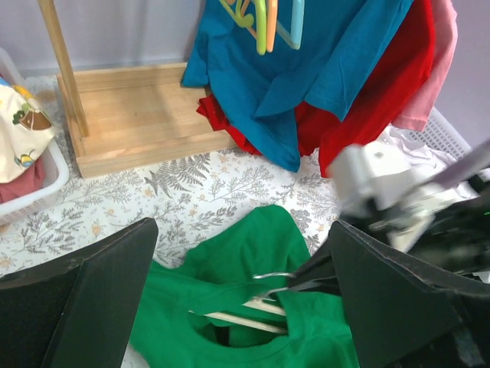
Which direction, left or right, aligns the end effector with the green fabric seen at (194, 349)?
left
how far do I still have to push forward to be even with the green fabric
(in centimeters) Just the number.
1
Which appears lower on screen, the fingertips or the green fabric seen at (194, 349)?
the green fabric seen at (194, 349)
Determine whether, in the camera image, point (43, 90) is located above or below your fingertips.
above
